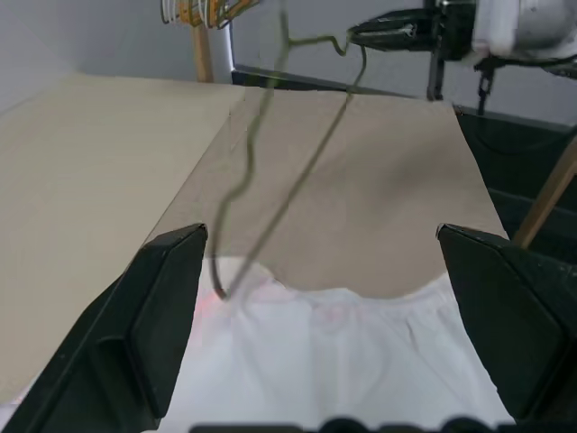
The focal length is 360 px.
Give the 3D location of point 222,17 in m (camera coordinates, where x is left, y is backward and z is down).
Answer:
(0.103, -0.560, -0.325)

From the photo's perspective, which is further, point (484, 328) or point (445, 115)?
point (445, 115)

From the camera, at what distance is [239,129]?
562 millimetres

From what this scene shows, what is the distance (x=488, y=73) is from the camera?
373 mm

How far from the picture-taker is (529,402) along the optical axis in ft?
0.22

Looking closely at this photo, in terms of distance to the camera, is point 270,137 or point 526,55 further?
point 270,137

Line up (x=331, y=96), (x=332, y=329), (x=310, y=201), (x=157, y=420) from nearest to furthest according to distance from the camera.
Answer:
(x=157, y=420) → (x=332, y=329) → (x=310, y=201) → (x=331, y=96)

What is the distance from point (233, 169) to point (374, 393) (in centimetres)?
33.0

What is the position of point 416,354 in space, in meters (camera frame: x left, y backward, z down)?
(-0.097, -0.263, 0.100)

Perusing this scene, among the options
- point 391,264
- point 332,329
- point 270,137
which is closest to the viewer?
point 332,329

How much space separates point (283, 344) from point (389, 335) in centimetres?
8.3

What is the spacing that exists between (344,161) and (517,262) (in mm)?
428

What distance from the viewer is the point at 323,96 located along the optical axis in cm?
66.0

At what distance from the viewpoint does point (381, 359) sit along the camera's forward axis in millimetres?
255

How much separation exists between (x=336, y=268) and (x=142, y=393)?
0.940 feet

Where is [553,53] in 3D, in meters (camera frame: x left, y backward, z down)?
(-0.236, -0.308, -0.148)

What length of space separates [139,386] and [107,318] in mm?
14

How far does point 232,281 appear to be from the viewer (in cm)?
29.5

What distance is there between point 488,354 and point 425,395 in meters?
0.19

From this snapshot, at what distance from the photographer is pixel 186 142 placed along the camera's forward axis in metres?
0.53

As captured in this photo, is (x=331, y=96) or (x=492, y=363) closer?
(x=492, y=363)

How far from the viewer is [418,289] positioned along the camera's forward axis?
0.32 m

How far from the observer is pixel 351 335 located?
26.8 centimetres
